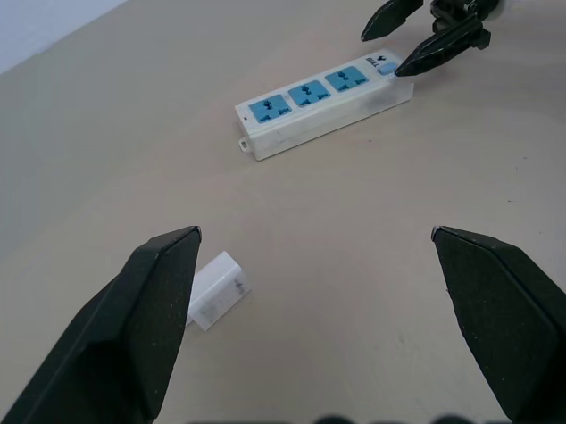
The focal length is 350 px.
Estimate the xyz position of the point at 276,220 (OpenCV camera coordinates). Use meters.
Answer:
(-0.006, 0.007, 0.293)

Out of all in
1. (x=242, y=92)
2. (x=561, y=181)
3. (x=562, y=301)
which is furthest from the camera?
(x=242, y=92)

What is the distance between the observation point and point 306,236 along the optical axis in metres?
0.279

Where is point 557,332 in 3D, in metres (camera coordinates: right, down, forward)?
(0.046, 0.020, 0.058)

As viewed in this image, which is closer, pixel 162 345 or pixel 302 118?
pixel 162 345

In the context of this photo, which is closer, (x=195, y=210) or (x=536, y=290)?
(x=536, y=290)

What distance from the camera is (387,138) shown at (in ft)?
1.045

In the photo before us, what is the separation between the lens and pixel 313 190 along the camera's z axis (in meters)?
0.304

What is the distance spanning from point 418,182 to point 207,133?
0.696 ft

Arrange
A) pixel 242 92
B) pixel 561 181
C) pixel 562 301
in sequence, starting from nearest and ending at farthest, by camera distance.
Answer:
1. pixel 562 301
2. pixel 561 181
3. pixel 242 92

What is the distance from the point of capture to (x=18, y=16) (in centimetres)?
51.9

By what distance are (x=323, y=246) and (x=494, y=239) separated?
0.623 ft

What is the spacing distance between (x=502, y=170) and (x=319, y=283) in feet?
0.577

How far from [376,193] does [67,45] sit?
0.563 metres

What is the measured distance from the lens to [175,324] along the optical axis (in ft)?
0.264

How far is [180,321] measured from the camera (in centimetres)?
8.4

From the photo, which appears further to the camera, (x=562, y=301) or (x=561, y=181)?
(x=561, y=181)

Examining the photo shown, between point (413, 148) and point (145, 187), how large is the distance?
24.8cm

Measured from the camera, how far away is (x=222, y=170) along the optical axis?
0.333 meters

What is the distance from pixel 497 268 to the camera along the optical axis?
0.073m

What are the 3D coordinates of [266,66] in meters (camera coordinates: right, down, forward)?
(-0.020, -0.174, 0.418)

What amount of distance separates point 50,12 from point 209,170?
453mm

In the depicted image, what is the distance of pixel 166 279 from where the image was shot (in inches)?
2.94
